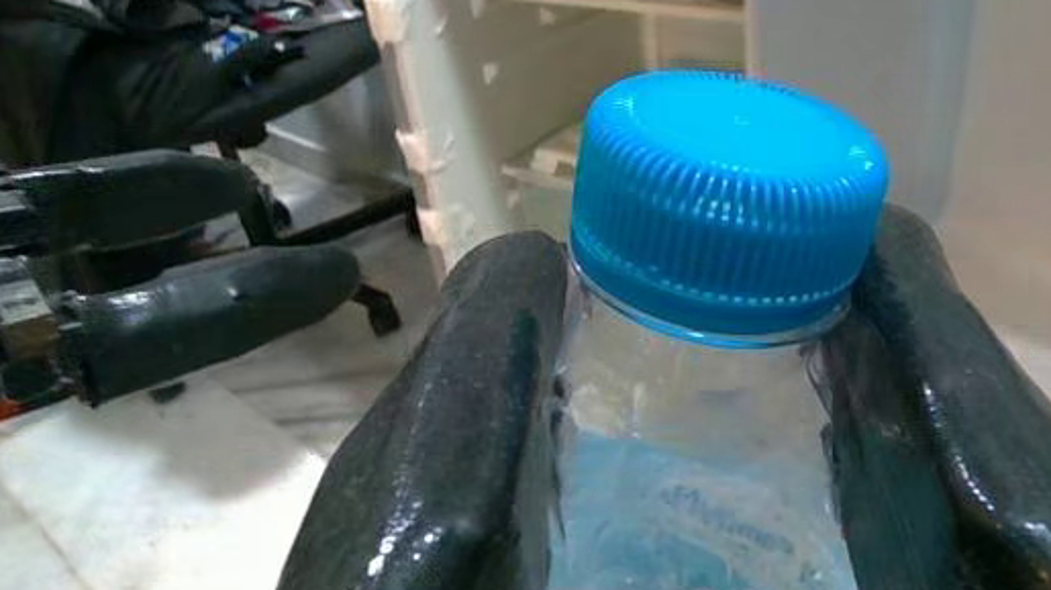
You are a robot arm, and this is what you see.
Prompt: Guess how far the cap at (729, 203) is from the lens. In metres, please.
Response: The camera is 0.067 m from the cap at (729, 203).

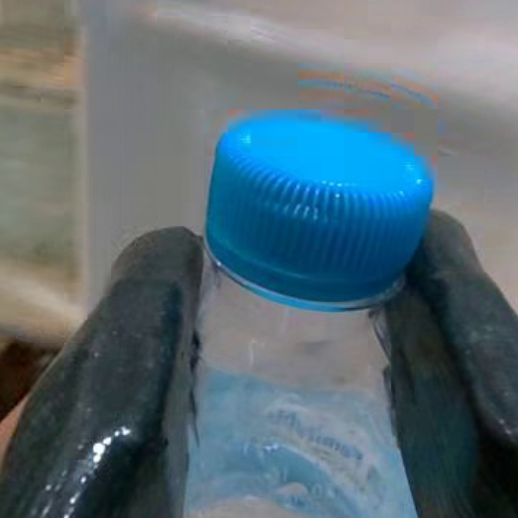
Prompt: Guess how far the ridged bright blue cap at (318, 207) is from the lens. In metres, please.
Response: The camera is 0.068 m from the ridged bright blue cap at (318, 207).

